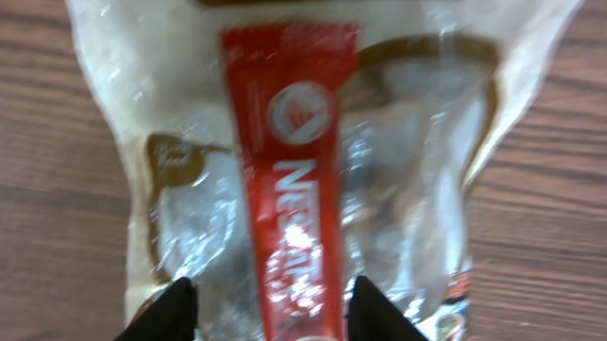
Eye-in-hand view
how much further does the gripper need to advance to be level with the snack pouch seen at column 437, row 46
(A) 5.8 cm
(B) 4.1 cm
B

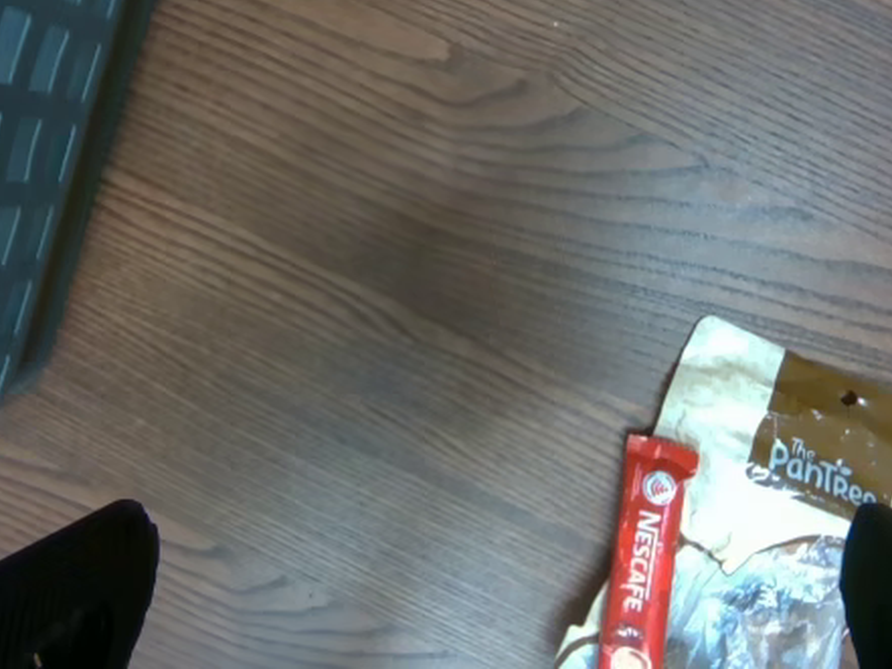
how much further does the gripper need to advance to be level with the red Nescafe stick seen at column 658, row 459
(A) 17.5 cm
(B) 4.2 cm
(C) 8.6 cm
A

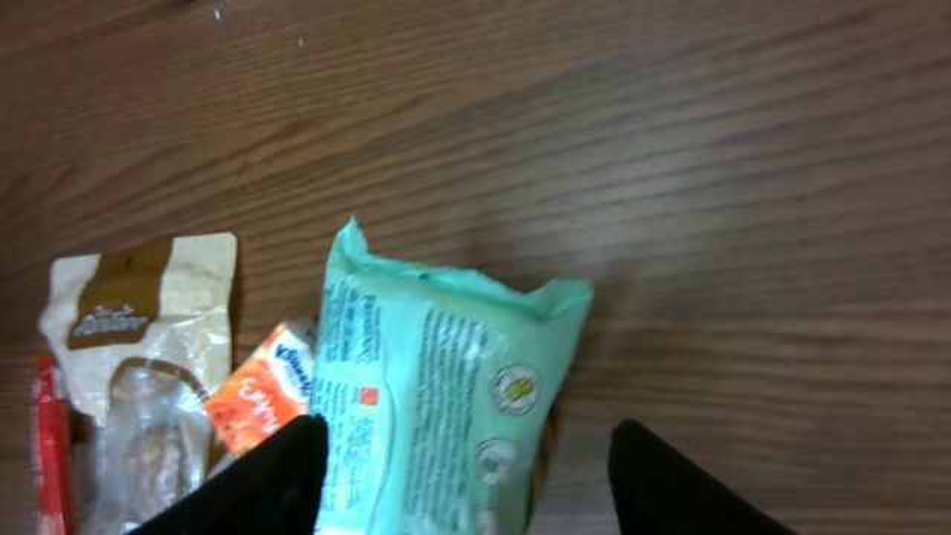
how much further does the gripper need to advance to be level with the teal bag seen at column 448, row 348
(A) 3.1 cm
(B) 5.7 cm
A

